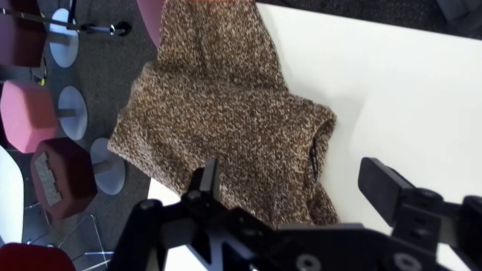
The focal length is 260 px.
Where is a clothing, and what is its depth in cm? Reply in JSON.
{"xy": [213, 108], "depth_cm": 36.5}
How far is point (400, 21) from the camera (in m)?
0.910
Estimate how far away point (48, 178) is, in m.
1.635
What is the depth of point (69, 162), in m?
1.549
